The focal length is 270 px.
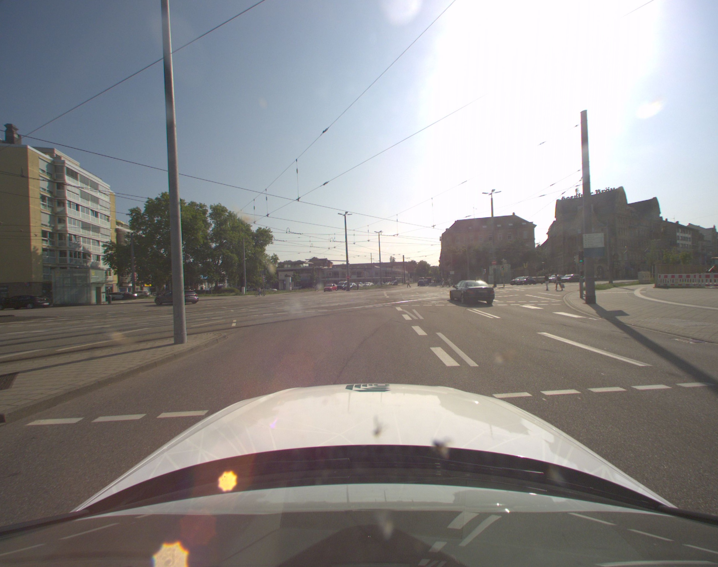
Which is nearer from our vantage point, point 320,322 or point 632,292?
point 320,322

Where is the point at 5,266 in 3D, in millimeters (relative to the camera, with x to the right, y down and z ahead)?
(-50862, -2179, 38065)

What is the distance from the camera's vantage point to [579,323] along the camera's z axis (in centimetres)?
909

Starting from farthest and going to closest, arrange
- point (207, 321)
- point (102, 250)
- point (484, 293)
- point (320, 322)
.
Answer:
point (102, 250) > point (484, 293) > point (207, 321) > point (320, 322)

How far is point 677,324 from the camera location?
821 centimetres

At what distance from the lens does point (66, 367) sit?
191 inches

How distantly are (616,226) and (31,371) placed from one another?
10924cm

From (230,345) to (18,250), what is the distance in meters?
56.2

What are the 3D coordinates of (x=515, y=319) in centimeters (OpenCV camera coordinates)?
(582, 141, 1034)

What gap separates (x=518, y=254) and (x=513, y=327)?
72.7m

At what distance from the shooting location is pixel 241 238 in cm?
5962

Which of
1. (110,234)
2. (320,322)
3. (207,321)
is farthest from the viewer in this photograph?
(110,234)

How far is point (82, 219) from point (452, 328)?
217ft

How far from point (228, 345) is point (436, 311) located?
362 inches

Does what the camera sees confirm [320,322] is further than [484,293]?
No

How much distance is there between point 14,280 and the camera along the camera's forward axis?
38.3m

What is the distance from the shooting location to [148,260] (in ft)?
164

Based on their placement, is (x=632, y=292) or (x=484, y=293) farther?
(x=632, y=292)

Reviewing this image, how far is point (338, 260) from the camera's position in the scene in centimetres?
4853

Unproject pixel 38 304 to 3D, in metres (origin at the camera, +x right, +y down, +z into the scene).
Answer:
(-33.28, 2.32, 27.42)

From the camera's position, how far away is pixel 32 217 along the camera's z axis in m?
39.1

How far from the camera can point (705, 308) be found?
10.4 meters

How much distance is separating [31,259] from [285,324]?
177 ft
